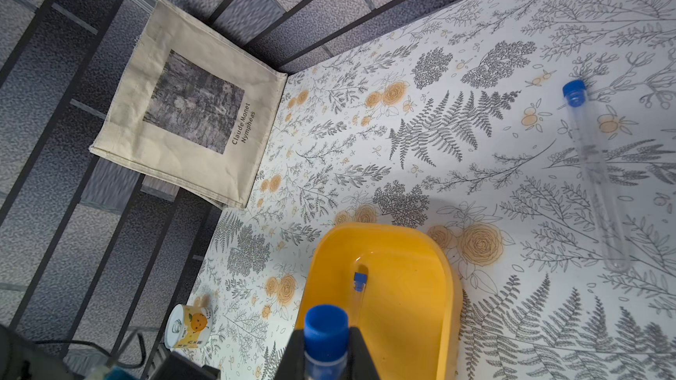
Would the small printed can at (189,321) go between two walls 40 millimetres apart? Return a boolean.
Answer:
false
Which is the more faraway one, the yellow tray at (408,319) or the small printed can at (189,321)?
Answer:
That's the small printed can.
